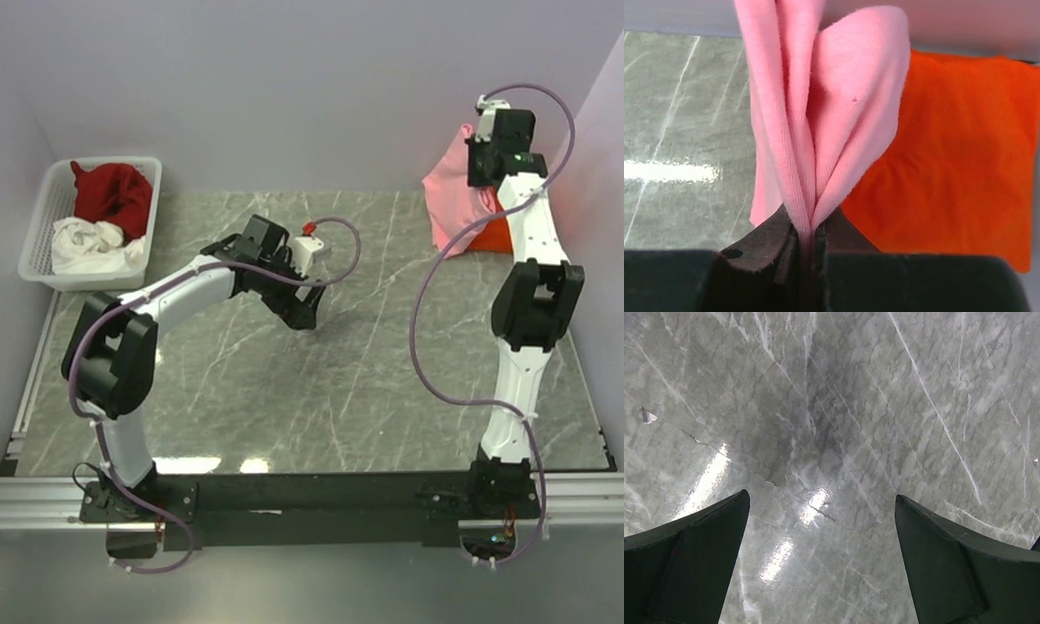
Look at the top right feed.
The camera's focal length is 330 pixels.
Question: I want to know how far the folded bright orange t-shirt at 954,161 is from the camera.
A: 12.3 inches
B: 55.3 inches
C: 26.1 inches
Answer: A: 12.3 inches

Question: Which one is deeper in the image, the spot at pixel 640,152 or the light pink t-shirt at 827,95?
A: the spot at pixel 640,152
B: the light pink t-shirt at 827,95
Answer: A: the spot at pixel 640,152

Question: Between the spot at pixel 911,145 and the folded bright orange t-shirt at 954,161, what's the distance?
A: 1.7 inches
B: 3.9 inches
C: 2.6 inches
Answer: A: 1.7 inches

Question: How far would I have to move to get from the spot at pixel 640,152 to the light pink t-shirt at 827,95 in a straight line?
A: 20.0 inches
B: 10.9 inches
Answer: B: 10.9 inches

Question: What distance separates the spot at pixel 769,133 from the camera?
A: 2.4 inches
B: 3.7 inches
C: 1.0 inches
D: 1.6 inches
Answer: B: 3.7 inches

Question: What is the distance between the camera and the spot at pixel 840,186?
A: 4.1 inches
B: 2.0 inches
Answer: A: 4.1 inches

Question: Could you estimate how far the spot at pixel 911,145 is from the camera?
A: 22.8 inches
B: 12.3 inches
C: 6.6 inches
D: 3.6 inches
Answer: B: 12.3 inches

